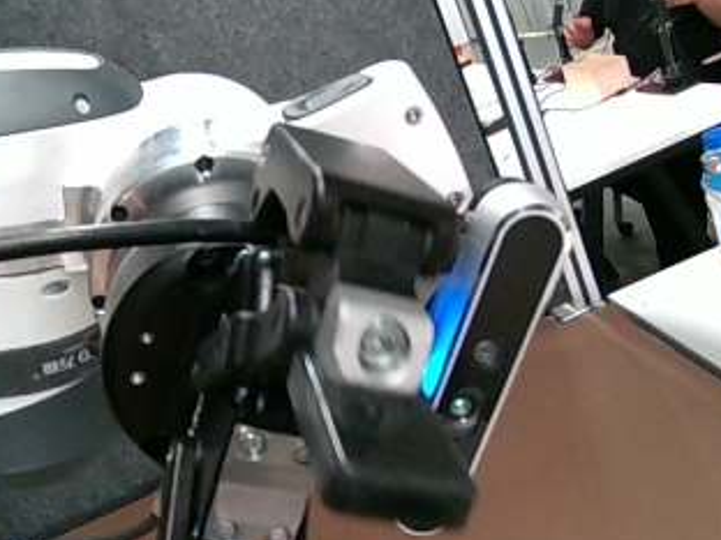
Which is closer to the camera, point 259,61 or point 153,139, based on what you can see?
point 153,139

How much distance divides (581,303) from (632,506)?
1.693 ft

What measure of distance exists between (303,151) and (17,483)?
0.212 metres

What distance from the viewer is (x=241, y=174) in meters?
0.223

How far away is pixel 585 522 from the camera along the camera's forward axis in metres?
0.894

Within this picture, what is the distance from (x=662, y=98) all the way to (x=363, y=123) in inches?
93.84

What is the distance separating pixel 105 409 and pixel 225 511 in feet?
0.344

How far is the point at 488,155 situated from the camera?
4.477 ft

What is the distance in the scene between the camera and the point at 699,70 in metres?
2.612

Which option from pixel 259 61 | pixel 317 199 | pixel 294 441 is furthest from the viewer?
pixel 259 61

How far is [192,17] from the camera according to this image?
1.260 m

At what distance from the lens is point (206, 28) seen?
4.151ft

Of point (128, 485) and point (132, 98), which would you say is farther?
point (128, 485)

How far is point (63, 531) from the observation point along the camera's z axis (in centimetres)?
132.7

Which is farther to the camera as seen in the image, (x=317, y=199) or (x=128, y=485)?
(x=128, y=485)

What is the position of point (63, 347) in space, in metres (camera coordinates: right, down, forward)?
(-0.095, 0.025, 0.279)

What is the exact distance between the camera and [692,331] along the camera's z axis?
1.172 meters

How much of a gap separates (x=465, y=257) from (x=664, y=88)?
98.14 inches

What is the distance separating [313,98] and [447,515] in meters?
0.145

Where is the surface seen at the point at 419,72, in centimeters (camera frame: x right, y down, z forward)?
(8.3, -28.2, 133.0)

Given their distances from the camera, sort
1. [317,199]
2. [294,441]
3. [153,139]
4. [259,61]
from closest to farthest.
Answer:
[317,199] < [294,441] < [153,139] < [259,61]

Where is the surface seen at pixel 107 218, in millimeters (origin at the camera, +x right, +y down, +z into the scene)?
(-67, -14, 236)

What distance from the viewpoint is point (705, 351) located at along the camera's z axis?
3.663 feet
